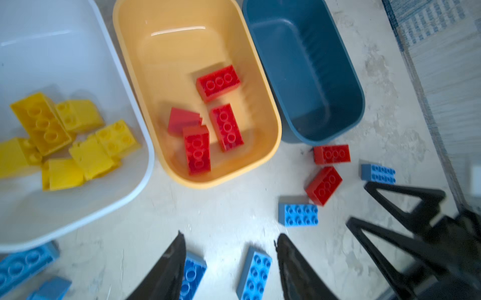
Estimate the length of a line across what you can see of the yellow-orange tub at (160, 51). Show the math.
Actual span: about 16.4 cm
Edge pixels: (138, 103), (258, 59)
Span in pixels = sqrt((258 - 138)^2 + (103 - 59)^2) = 128 px
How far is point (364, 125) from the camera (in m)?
0.363
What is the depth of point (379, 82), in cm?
39.6
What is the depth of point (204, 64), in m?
0.270
